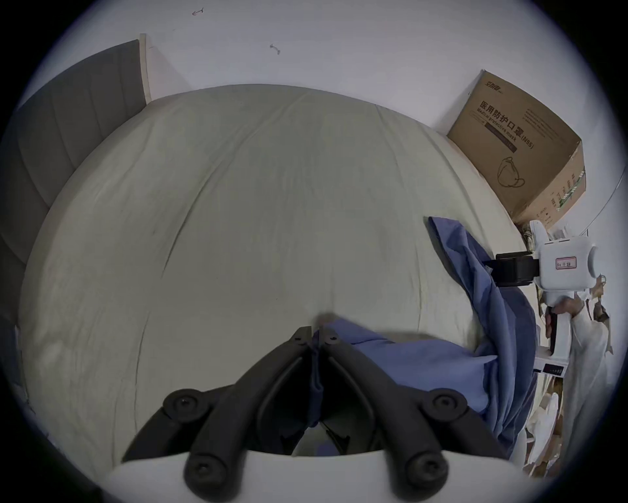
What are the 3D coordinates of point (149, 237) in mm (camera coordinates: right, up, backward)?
(-182, 17, -153)

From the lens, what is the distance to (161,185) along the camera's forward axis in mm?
189

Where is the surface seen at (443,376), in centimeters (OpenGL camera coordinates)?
(12.5, -11.9, -12.5)

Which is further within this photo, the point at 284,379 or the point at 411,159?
the point at 411,159

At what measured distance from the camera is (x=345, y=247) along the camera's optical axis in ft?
0.636

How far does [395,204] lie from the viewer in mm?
251

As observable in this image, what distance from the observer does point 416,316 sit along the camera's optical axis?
16.9 cm

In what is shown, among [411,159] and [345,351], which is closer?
[345,351]

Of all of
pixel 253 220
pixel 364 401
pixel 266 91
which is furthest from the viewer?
pixel 266 91

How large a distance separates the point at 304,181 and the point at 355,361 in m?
0.217

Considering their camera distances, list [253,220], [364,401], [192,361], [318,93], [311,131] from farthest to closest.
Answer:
[318,93] → [311,131] → [253,220] → [192,361] → [364,401]

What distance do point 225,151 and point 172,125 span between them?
0.234m

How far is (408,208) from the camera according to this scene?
25.4 cm

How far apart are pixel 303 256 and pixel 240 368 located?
0.378 feet

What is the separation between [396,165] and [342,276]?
27.3 cm

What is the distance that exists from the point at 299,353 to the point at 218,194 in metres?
0.197

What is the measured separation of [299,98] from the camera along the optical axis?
44.8 centimetres

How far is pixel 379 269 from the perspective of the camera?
18.9 cm

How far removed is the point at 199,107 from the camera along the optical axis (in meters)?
0.345

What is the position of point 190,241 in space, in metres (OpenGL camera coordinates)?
(-0.125, 0.011, -0.162)

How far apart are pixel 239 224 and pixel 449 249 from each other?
0.277 m

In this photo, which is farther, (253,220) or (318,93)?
(318,93)

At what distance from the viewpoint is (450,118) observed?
2.065 ft
